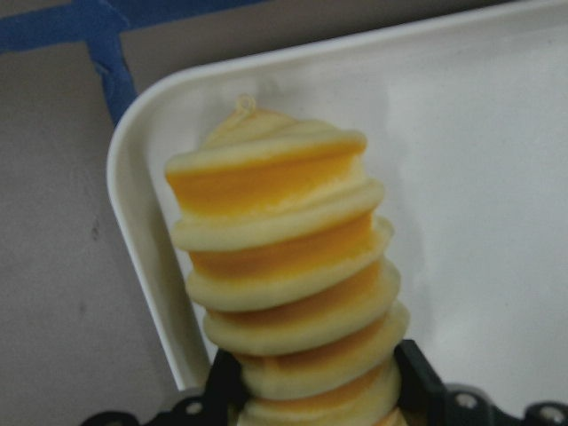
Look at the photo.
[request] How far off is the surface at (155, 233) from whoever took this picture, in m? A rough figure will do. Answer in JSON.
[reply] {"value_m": 0.14}
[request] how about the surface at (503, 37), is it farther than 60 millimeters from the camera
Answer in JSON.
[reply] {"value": true}
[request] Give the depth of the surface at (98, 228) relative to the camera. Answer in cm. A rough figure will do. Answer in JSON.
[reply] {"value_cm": 14}
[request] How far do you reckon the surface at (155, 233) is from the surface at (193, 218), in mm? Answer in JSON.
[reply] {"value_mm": 30}
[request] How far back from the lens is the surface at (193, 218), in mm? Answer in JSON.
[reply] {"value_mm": 115}
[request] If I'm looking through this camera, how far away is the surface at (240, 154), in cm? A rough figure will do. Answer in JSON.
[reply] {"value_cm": 11}
